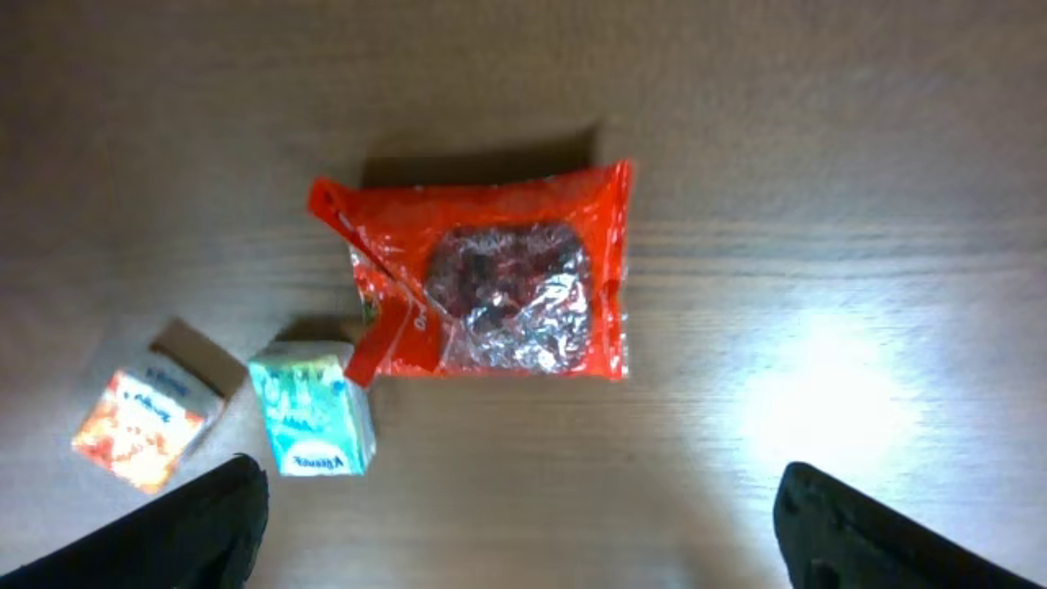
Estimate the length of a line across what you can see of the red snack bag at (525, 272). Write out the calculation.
True size ≈ 12.6 cm
Edges: (355, 277), (624, 270)
Size in pixels = sqrt((624 - 355)^2 + (277 - 270)^2) = 269 px
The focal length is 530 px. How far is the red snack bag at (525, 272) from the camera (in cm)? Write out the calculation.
Distance = focal length * true size / size in pixels = 530 * 12.6 / 269 = 24.8 cm
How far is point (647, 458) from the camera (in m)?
0.309
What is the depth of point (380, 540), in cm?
35.2
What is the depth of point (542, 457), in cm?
31.4
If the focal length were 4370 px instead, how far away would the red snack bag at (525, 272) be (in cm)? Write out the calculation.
Distance = focal length * true size / size in pixels = 4370 * 12.6 / 269 = 204.7 cm
